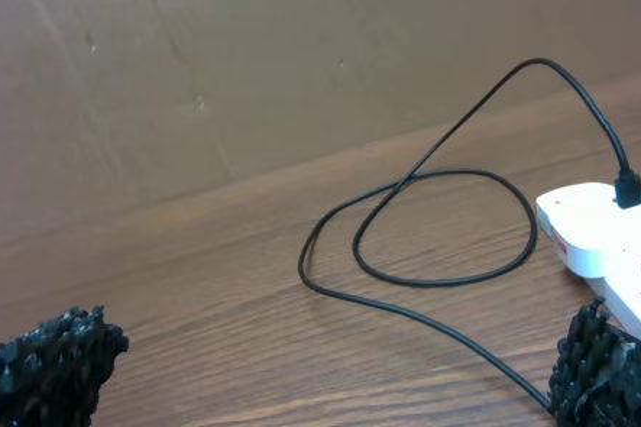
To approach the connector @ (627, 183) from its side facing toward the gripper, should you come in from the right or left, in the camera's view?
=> Left
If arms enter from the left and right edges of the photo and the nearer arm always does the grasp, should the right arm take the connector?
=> Yes
